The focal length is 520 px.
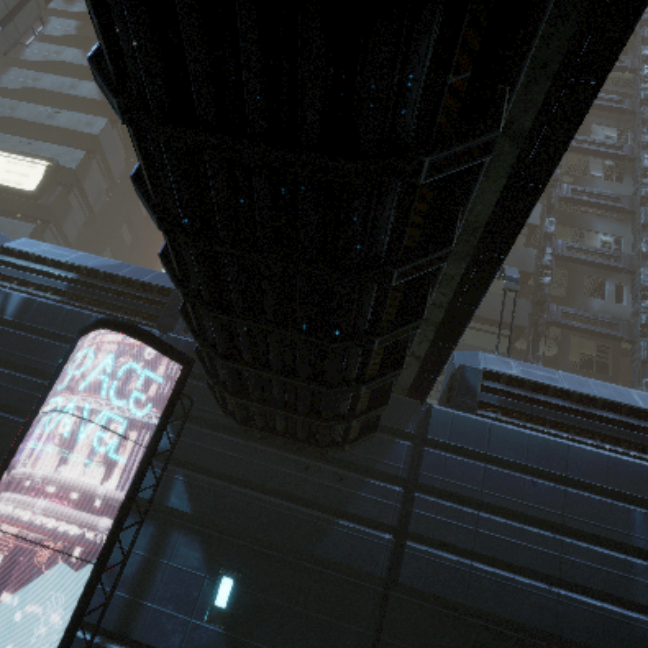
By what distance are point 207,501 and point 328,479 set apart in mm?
2381

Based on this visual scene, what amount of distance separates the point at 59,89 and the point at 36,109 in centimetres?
221

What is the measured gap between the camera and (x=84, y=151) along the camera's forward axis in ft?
102

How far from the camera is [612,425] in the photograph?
11791 mm

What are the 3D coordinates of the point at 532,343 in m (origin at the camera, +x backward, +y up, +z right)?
(-24.69, -0.96, 9.28)

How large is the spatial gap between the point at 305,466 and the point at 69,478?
15.5 ft

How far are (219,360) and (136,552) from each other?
4.62 m

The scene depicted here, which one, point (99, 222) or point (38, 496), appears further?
point (99, 222)

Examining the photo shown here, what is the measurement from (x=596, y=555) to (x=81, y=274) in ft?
41.9

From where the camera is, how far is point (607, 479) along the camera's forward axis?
10453 mm

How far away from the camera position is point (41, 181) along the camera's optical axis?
1140 inches

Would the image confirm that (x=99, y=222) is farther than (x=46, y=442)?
Yes

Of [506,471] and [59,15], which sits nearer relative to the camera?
[506,471]

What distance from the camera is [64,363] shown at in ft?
34.8

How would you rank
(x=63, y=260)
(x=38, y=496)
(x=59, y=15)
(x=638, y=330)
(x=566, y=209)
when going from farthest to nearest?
(x=59, y=15)
(x=566, y=209)
(x=638, y=330)
(x=63, y=260)
(x=38, y=496)

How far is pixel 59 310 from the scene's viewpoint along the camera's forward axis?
11.8 meters

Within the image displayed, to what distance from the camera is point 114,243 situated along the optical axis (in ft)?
120

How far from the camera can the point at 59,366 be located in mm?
10579

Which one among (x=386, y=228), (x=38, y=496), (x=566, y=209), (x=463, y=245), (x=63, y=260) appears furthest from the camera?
(x=566, y=209)

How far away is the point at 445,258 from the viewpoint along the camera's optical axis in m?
5.38

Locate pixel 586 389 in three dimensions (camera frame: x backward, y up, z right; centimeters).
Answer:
(-1216, -149, 575)

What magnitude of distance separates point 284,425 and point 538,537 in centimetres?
509

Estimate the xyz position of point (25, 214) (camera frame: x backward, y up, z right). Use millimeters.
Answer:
(-29949, 6482, -17744)
